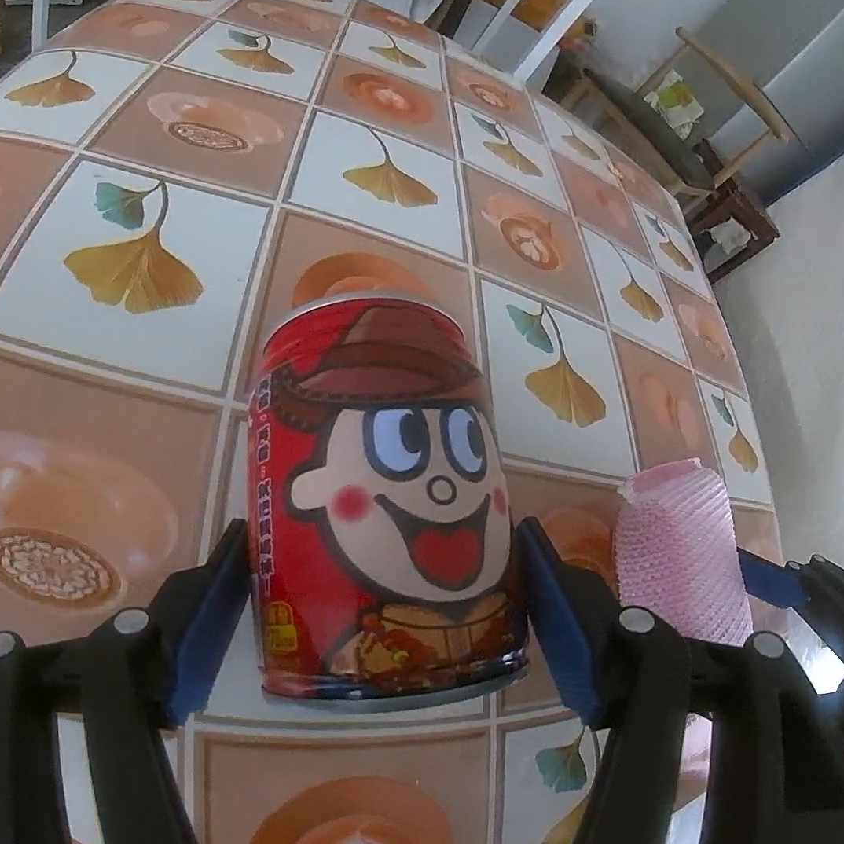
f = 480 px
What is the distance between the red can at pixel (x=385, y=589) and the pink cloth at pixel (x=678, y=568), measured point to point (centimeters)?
It comes to 13.6 cm.

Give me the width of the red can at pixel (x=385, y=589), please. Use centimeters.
Close to 5.9 cm.

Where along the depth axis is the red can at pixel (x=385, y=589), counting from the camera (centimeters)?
It's roughly 8.6 cm from the lens.

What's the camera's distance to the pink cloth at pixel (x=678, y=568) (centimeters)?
Around 15.4 cm.

